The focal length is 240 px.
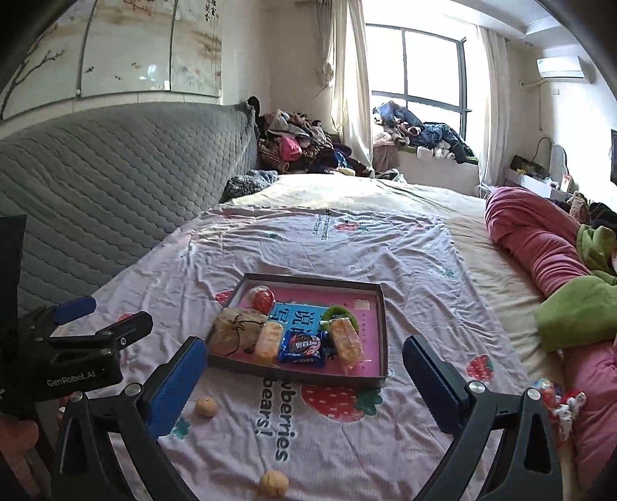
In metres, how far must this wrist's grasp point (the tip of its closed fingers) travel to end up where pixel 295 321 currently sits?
0.323

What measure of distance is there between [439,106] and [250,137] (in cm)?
276.0

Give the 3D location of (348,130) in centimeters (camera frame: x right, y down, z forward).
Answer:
(43.8, -144.4, 212.1)

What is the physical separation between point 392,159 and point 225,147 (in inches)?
75.71

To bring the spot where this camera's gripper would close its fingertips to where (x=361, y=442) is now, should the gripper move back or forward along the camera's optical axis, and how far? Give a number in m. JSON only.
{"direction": "forward", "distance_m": 0.115}

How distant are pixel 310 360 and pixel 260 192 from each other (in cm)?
110.6

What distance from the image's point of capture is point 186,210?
0.948 m

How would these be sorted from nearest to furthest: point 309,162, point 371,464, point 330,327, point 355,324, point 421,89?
point 371,464 → point 330,327 → point 355,324 → point 309,162 → point 421,89

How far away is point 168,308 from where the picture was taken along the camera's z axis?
1.542 feet

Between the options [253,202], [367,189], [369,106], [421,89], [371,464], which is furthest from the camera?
[421,89]

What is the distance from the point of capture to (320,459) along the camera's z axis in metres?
0.226

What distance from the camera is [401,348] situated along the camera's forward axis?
381 mm

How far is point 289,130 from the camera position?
5.661ft

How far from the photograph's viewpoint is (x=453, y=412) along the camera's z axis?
2.40 inches

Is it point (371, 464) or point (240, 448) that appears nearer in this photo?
point (371, 464)

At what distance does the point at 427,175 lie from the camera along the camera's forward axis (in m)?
2.355

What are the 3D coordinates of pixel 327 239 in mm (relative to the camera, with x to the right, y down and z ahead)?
(63, -89, 706)

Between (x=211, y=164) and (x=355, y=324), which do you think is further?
(x=211, y=164)

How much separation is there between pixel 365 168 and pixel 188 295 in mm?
2012

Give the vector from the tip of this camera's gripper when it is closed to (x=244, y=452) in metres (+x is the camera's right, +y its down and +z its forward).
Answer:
(-0.082, 0.203, 0.105)

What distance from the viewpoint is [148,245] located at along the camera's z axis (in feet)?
2.432

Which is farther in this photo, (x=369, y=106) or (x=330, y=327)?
(x=369, y=106)

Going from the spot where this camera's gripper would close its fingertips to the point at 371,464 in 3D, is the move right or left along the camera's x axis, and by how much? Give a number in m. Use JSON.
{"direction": "right", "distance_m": 0.081}

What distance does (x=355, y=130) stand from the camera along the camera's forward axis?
6.931ft

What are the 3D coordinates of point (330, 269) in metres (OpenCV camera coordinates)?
(0.058, 0.000, 0.575)

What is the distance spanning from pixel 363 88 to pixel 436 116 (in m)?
1.366

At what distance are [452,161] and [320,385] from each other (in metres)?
2.892
